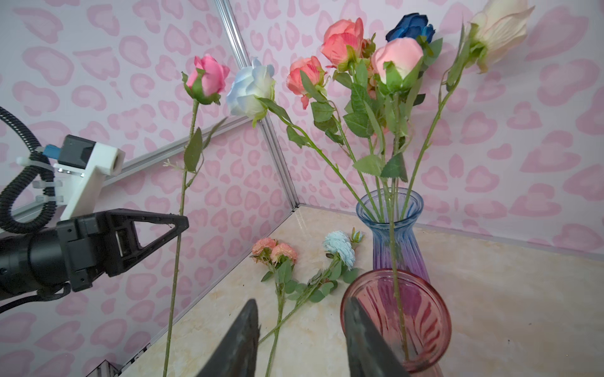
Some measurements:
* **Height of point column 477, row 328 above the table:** 0.0 cm
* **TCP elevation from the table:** 33.9 cm
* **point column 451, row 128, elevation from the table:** 23.9 cm
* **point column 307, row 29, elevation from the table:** 53.2 cm
